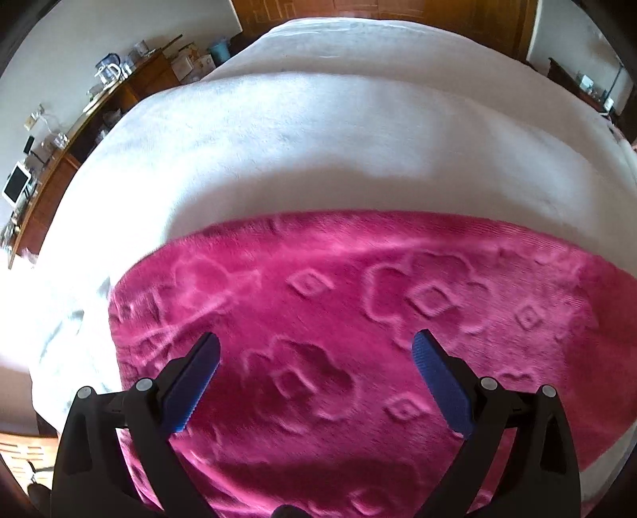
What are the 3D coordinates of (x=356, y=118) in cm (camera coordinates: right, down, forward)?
(5.7, -21.1, 31.5)

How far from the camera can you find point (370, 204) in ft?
0.861

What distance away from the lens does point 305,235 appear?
0.221 meters

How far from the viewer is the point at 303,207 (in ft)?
0.890

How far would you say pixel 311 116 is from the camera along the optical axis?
0.327 metres

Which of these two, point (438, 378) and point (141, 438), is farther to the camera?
point (438, 378)

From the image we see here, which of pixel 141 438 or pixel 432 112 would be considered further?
pixel 432 112

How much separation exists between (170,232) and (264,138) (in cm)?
19.0

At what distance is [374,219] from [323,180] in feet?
0.313

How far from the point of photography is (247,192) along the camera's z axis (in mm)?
293

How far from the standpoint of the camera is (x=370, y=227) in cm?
21.9

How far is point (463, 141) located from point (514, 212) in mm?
129

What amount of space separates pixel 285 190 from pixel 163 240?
0.597ft

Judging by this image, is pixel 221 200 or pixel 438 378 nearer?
pixel 438 378

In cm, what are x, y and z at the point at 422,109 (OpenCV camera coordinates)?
(16.8, -24.2, 31.1)

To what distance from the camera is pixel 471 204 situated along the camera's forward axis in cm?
24.9

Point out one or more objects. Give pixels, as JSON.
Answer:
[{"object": "pants", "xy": [358, 302]}]

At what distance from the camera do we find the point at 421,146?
284 mm
